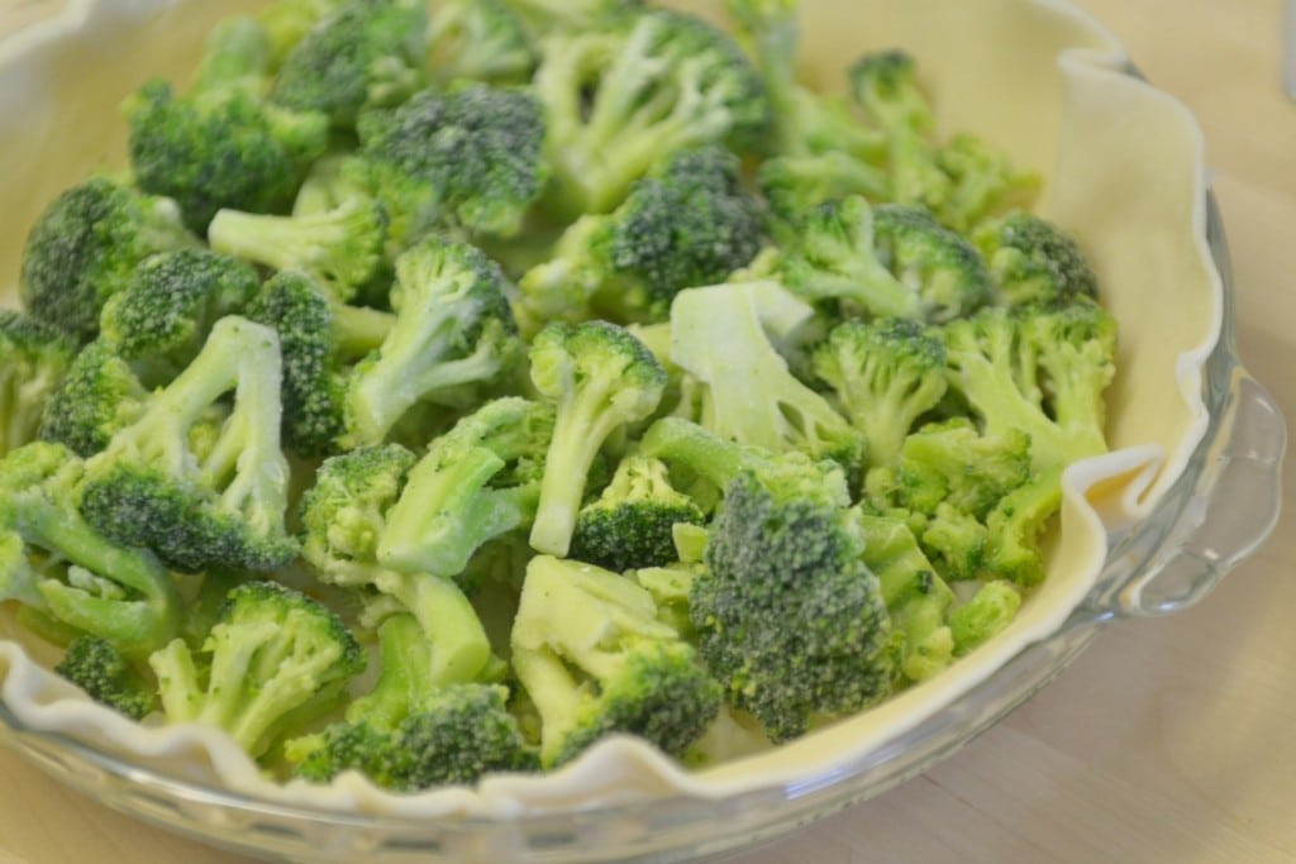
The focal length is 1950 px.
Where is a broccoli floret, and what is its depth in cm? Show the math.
Location: (791, 606)
Edge pixels: (754, 472), (816, 720)
Size in pixels = sqrt((816 - 754)**2 + (720 - 472)**2) = 256 px
Physical size ~ 4.4 cm
Depth = focal length * physical size / size in pixels = 1950 * 4.4 / 256 = 33.5 cm
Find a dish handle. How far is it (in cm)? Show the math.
Location: (1204, 518)
Edge pixels: (1100, 621), (1280, 414)
Size in pixels = sqrt((1280 - 1100)**2 + (621 - 414)**2) = 274 px
Physical size ~ 4.8 cm
Depth = focal length * physical size / size in pixels = 1950 * 4.8 / 274 = 34.2 cm
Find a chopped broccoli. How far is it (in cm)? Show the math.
Location: (201, 462)
Edge pixels: (162, 557), (258, 324)
Size in pixels = sqrt((258 - 162)**2 + (557 - 324)**2) = 252 px
Physical size ~ 4.7 cm
Depth = focal length * physical size / size in pixels = 1950 * 4.7 / 252 = 36.4 cm
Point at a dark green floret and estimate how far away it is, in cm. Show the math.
Location: (223, 133)
Edge pixels: (163, 194), (270, 46)
Size in pixels = sqrt((270 - 163)**2 + (194 - 46)**2) = 183 px
Physical size ~ 3.9 cm
Depth = focal length * physical size / size in pixels = 1950 * 3.9 / 183 = 41.6 cm
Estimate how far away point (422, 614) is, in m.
0.347
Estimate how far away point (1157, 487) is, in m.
0.343
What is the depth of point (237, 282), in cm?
38.6
